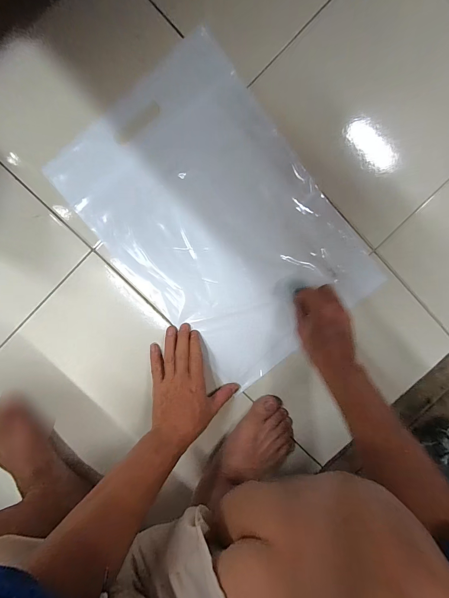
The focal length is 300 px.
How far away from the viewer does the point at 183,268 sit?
461 millimetres

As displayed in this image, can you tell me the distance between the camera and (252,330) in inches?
18.92

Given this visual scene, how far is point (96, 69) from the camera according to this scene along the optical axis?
42.8cm

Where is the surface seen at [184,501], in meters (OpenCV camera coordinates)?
(-0.061, 0.310, 0.464)

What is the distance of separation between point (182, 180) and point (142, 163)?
0.062 metres

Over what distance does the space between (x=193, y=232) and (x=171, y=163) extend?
10.0 cm

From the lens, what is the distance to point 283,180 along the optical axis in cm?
44.1

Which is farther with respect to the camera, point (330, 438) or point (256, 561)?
point (330, 438)

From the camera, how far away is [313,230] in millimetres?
459

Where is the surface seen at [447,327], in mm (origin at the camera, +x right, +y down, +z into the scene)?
(358, 45, 487)

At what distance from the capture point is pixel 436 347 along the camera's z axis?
19.30 inches

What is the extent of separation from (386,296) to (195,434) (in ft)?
1.147

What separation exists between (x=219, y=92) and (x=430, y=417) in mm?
590

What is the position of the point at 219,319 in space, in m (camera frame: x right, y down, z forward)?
(-0.008, 0.031, 0.474)

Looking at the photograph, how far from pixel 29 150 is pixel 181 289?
289 mm

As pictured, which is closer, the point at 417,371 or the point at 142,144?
the point at 142,144

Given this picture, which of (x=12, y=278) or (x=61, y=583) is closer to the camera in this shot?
(x=61, y=583)

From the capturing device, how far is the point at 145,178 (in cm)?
43.7

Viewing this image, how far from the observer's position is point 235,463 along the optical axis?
18.14 inches

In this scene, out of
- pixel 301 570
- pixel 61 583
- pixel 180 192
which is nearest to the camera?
pixel 301 570

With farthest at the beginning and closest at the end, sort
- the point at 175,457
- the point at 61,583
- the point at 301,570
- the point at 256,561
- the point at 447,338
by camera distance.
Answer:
the point at 447,338, the point at 175,457, the point at 61,583, the point at 256,561, the point at 301,570

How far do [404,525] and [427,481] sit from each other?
0.179m

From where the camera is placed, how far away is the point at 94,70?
427 millimetres
